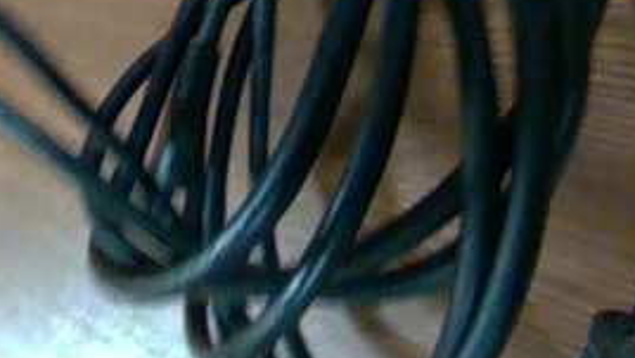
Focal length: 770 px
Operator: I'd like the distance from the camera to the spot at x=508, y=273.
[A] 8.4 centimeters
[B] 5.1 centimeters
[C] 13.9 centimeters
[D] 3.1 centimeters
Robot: C
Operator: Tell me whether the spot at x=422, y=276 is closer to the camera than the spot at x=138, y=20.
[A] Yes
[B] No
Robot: A
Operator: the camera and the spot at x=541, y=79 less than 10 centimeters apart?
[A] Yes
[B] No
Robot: B
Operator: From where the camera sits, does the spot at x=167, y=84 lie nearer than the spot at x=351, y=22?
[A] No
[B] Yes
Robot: A
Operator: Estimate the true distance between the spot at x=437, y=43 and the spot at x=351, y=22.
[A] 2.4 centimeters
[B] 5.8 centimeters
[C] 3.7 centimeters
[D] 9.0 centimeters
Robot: B
